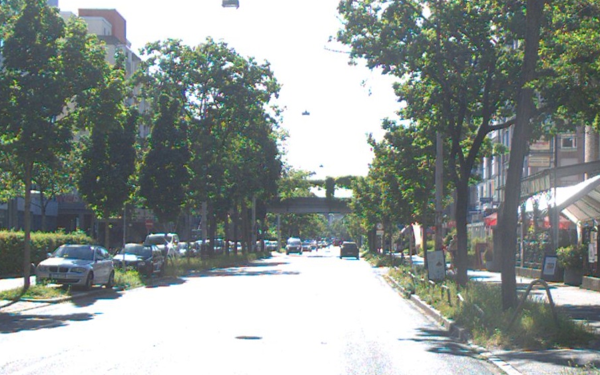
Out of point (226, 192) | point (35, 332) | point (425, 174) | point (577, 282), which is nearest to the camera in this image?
point (35, 332)

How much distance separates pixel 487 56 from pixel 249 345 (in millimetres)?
12398

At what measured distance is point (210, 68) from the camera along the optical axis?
72.1m

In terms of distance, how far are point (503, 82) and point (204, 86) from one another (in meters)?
49.2

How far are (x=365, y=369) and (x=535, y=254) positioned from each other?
27806mm

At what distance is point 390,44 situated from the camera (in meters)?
29.4

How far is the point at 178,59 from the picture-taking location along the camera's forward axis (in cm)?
7225

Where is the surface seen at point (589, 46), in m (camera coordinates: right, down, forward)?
(5.61, -2.60, 20.64)

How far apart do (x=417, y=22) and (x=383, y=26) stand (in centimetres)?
94

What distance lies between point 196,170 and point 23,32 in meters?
34.9

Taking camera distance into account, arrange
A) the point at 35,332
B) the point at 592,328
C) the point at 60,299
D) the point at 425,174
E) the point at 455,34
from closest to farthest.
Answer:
the point at 592,328 → the point at 35,332 → the point at 455,34 → the point at 60,299 → the point at 425,174

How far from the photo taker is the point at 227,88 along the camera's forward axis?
6815 cm

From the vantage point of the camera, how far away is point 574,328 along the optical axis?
17.1m

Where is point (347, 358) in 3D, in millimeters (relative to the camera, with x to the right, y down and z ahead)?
(654, 2259, 14778)

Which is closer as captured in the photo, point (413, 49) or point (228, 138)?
point (413, 49)

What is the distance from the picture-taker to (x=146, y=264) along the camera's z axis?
46.2 m

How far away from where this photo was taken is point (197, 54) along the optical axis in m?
73.6

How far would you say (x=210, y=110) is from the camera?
70.1 meters

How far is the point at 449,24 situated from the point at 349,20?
2.77 meters

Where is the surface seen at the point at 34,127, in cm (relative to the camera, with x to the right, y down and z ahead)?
(-719, -153, 2997)

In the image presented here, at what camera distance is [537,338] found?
1660 cm

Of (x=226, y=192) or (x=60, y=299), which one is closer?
(x=60, y=299)

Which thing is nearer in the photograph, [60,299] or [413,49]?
[413,49]
